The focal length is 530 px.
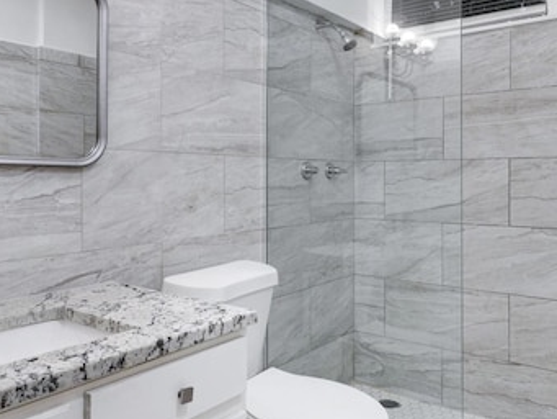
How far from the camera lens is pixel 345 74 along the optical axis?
2.30 meters

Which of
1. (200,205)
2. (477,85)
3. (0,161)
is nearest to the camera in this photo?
(0,161)

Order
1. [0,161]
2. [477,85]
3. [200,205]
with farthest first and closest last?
[477,85] > [200,205] > [0,161]

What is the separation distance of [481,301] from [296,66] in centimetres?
150

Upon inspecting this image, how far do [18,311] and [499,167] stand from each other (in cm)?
222

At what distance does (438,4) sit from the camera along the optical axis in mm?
2072

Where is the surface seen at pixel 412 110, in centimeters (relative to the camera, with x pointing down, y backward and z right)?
(-40, -213, 54)

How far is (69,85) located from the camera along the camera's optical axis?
5.27 feet

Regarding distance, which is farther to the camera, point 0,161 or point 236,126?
point 236,126

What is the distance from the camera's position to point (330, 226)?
2454mm

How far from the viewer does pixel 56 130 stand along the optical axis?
1.58 metres

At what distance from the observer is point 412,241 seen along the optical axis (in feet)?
7.27

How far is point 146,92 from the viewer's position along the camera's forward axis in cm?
185

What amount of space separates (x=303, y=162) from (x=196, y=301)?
1095mm

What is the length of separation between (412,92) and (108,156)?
47.9 inches

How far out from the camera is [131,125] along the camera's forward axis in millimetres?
1805

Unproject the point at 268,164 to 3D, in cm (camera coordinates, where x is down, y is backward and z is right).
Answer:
(-21, -245, -5)

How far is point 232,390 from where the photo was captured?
55.4 inches

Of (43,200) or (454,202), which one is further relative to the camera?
(454,202)

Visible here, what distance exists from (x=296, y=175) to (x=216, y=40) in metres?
0.71

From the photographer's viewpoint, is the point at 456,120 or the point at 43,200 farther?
the point at 456,120

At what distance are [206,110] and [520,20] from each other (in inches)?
63.8

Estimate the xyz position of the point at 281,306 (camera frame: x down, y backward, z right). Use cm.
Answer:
(43, -239, 1)
